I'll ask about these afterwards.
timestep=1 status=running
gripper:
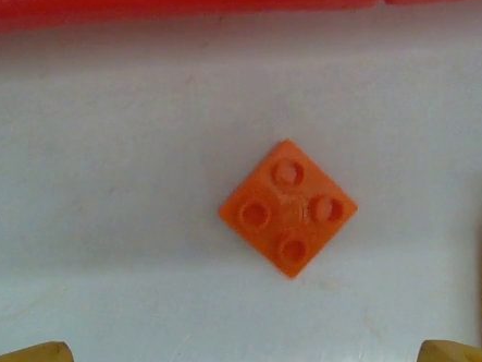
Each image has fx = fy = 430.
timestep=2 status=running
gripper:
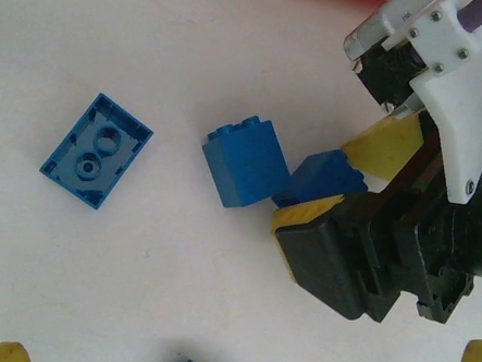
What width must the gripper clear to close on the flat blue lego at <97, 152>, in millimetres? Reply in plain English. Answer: 31 mm
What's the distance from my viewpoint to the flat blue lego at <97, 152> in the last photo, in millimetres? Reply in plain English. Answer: About 205 mm.
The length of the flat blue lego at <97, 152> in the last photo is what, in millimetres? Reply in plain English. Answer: 46 mm or so.
